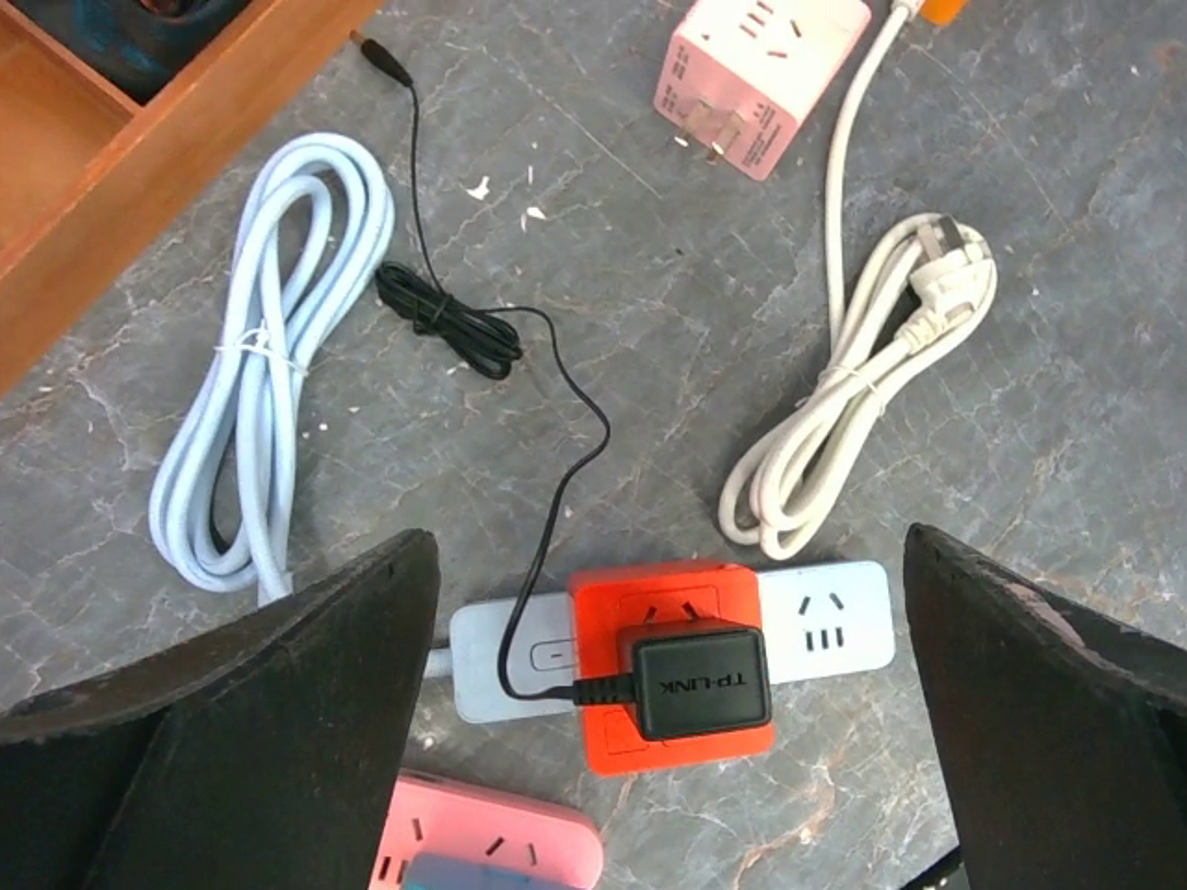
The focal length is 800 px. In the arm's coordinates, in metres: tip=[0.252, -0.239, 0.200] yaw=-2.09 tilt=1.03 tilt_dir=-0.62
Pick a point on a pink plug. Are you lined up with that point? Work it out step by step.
Pink plug: pixel (755, 54)
Spot straight below the gripper: (600, 554)
Error right in the picture ≈ 0.052 m
Error up in the picture ≈ 0.187 m
Picture right, in the arm's axes = (cos(yaw), sin(yaw)) = (cos(-2.09), sin(-2.09)) = (-0.496, -0.868)
Picture up, in the arm's axes = (-sin(yaw), cos(yaw)) = (0.868, -0.496)
Move = error right × picture right + error up × picture up = 0.052 × (-0.496, -0.868) + 0.187 × (0.868, -0.496) = (0.137, -0.138) m
Goal = tip + move = (0.252, -0.239) + (0.137, -0.138) = (0.389, -0.377) m
Distance to move = √(0.137² + (-0.138)²) = 0.194 m
Lined up (within 0.02 m)? 0.194 ≥ 0.02, so no
